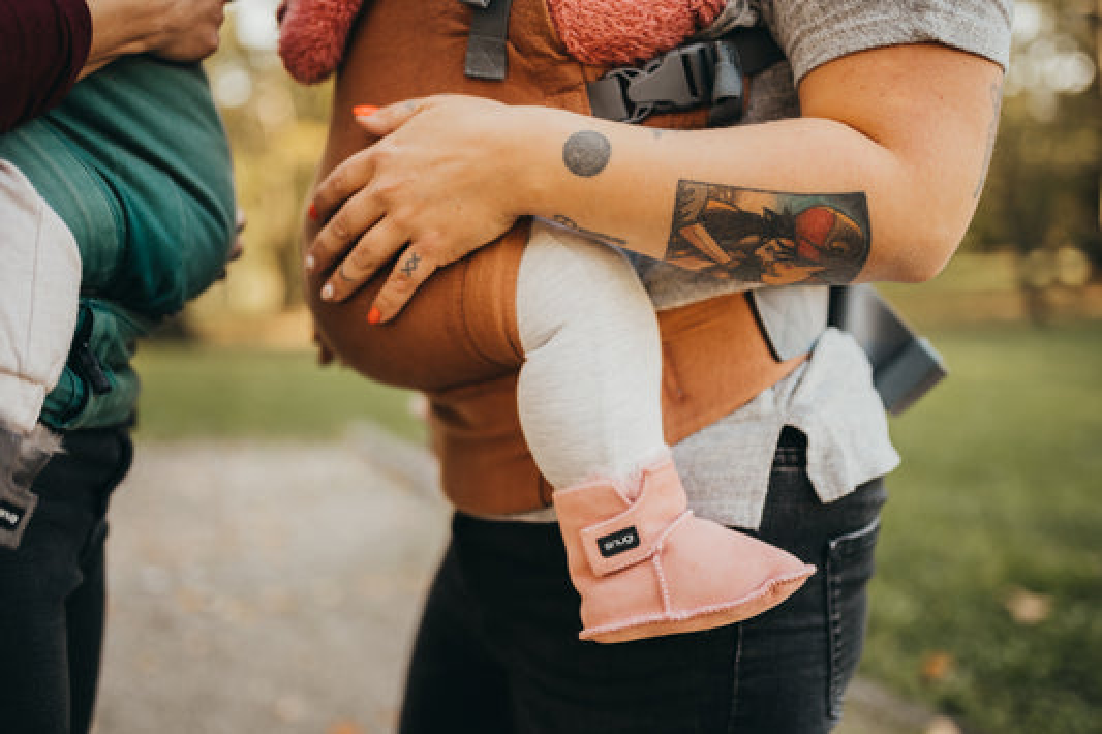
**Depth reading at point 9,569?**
About 664 millimetres.

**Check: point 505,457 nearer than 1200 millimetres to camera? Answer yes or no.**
Yes.

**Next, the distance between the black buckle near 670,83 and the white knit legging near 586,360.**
Around 168 millimetres, point to point.

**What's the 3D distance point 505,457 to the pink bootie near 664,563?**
They're about 141 millimetres apart.

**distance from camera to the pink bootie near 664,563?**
Its depth is about 686 millimetres.

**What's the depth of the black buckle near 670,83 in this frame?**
706 millimetres from the camera.

